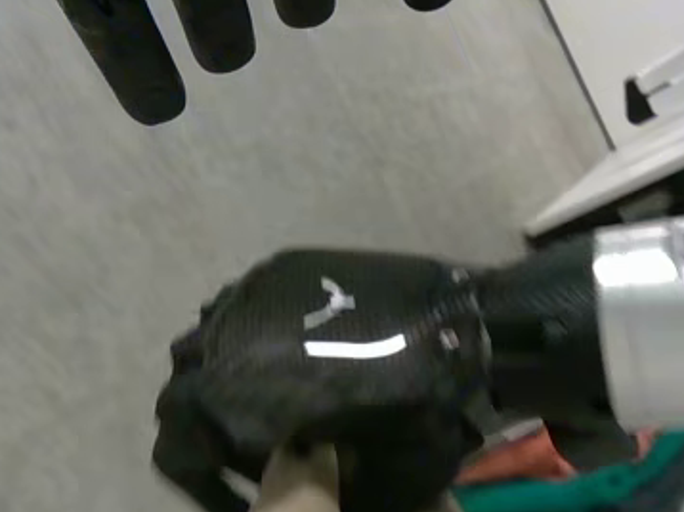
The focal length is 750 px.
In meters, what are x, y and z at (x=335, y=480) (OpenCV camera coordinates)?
(-0.002, 0.064, 0.215)

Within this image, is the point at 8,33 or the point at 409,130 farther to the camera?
the point at 409,130

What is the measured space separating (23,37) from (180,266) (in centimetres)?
30.6

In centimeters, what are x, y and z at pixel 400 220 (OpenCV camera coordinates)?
(10.8, -6.4, 136.7)

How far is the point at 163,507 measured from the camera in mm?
797

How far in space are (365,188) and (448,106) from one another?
494 mm

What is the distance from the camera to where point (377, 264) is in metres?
0.250

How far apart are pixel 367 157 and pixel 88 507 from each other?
80.5cm

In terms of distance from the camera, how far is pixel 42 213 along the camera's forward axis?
0.832m

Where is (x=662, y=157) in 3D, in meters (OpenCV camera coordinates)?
(0.729, -0.227, 1.641)

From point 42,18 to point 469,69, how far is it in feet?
3.857

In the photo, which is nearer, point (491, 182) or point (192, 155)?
point (192, 155)

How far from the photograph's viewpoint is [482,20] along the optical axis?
2094 mm

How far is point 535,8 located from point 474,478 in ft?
7.423

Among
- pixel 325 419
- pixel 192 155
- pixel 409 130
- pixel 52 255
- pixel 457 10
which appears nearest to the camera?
pixel 325 419

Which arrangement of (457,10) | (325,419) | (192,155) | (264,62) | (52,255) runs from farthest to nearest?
(457,10), (264,62), (192,155), (52,255), (325,419)

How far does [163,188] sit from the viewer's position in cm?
97.2

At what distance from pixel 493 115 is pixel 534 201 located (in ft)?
0.800

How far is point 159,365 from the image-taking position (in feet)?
2.839

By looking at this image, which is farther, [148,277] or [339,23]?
[339,23]

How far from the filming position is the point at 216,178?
1.050m

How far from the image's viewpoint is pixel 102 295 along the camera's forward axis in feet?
2.781

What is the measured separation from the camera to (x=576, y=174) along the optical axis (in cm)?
225.4
